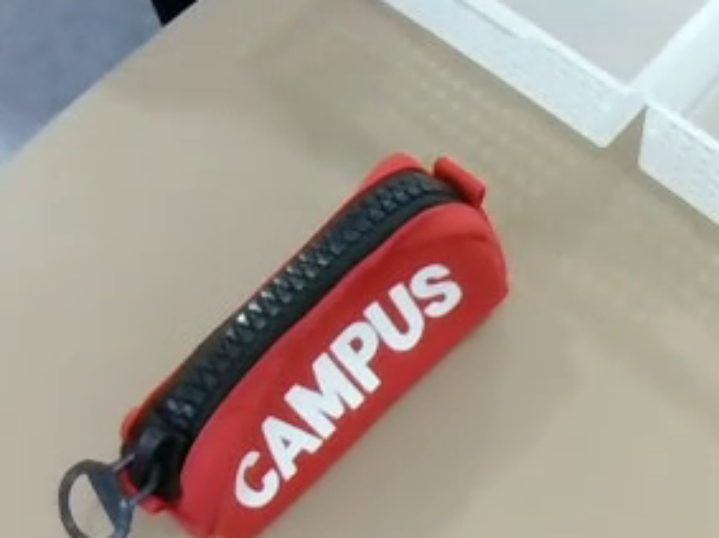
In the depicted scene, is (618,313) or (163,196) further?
(163,196)

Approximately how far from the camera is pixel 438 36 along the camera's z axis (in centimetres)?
57.7

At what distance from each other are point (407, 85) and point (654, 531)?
0.991 ft

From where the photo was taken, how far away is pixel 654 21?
1.887ft

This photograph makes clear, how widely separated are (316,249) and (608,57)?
10.73 inches

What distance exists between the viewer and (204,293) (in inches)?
20.11

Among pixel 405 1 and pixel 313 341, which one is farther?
pixel 405 1

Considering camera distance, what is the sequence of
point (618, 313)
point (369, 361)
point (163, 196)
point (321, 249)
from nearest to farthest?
point (321, 249) → point (369, 361) → point (618, 313) → point (163, 196)

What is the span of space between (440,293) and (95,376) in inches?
7.73

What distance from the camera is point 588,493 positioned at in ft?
1.471

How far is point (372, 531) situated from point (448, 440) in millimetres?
61

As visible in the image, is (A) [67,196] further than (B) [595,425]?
Yes

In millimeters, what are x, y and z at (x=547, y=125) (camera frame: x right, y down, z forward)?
(113, -87, 544)

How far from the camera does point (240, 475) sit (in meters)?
0.411

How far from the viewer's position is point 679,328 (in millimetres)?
484

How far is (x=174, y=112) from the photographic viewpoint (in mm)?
566

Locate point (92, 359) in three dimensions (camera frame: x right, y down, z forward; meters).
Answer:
(-0.149, 0.049, 0.497)

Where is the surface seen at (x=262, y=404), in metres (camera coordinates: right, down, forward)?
(-0.043, 0.060, 0.402)

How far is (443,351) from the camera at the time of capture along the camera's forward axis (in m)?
0.476

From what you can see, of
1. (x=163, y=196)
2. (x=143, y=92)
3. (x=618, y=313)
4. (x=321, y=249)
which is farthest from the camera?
(x=143, y=92)

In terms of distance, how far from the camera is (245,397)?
1.281 ft

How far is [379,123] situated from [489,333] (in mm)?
149

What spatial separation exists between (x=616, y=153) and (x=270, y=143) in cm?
20.7
